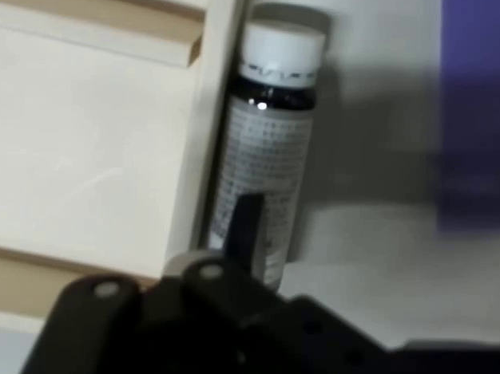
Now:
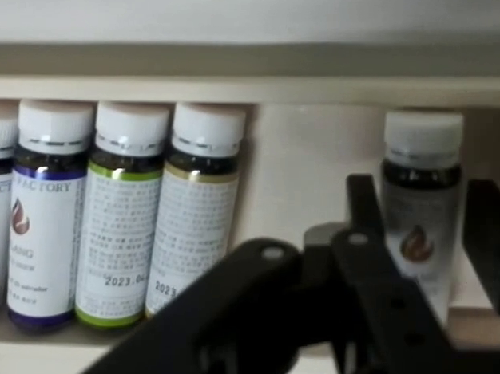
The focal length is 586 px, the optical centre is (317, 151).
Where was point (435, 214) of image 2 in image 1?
moved
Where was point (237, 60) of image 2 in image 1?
out of view
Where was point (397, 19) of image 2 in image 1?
out of view
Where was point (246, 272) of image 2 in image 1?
on the gripper
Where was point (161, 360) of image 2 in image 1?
on the gripper
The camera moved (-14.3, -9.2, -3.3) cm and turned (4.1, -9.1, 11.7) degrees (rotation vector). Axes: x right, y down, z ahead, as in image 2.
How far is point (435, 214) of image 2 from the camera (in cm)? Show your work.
In image 1: it moved, so can't triangulate
Depth ≈ 15.9 cm
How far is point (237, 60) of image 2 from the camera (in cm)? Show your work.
In image 1: out of view, so can't triangulate
Depth ≈ 19.2 cm
